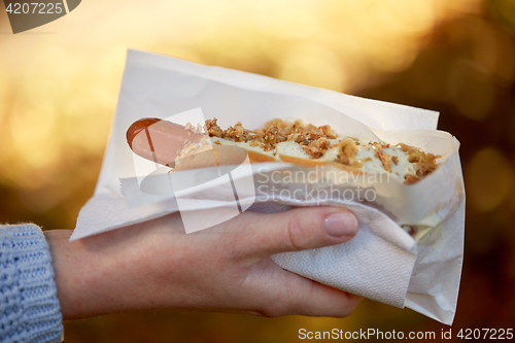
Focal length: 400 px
**Question:** Depth check: is the sausage at (173, 142) in front of the surface at (127, 166) from the camera's point of view?
**Answer:** yes

**Question:** Estimate depth: the surface at (210, 290). Round it. Tell me briefly.
**Answer:** The camera is 9 inches from the surface at (210, 290).

**Question:** Looking at this photo, what's the depth of the surface at (239, 283)? Round it. Tell me briefly.
**Answer:** About 9 inches.

**Question:** I'm wondering how far the sausage at (173, 142) is from the hot dog at (275, 146). Round it. Tell me briefly.
**Answer:** Looks like 2 inches.

**Question:** How far is the surface at (210, 290) to the surface at (127, 166)? Round it. Tell me briefly.
**Answer:** The distance is about 4 inches.

**Question:** Give the 3D distance separating the surface at (239, 283) and the surface at (62, 265). Round it. Tell me briefly.
**Answer:** Looks like 4 inches.

**Question:** What's the range from the camera to the hot dog at (275, 146)? Round it. Tell me briefly.
**Answer:** It's roughly 9 inches from the lens.

**Question:** Tell me how far into the scene the surface at (62, 265) sits, measured from the camera. Round it. Tell me briefly.
**Answer:** Close to 8 inches.

